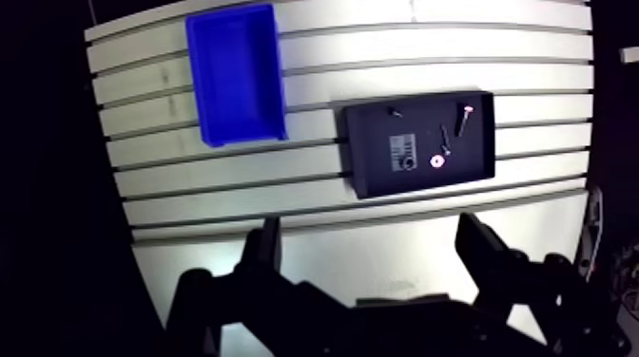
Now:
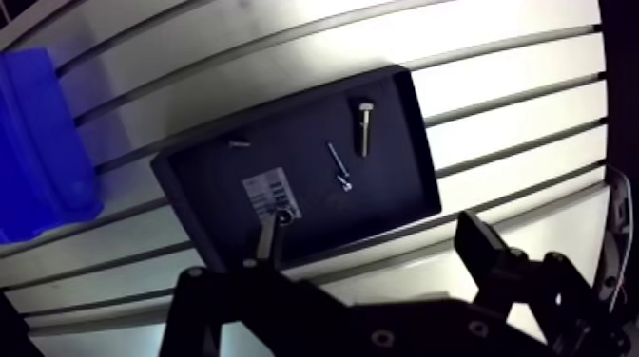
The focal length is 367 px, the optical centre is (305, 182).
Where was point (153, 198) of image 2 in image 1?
[326, 137]
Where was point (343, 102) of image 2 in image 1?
[454, 103]
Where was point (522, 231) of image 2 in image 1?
[529, 209]
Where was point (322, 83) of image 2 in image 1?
[445, 91]
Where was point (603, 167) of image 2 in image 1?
[584, 178]
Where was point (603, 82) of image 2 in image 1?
[590, 124]
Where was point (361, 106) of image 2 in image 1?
[465, 108]
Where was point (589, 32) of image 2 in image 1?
[585, 93]
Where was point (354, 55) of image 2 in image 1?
[464, 80]
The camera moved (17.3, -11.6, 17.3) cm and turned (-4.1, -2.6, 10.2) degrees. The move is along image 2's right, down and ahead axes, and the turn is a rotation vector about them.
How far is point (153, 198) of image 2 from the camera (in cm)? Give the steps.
Same point in image 1: (326, 137)
Lens distortion: too large to triangulate
Depth ≈ 31.5 cm
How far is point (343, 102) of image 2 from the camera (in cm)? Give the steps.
Same point in image 1: (454, 103)
Lens distortion: too large to triangulate
Depth ≈ 27.9 cm
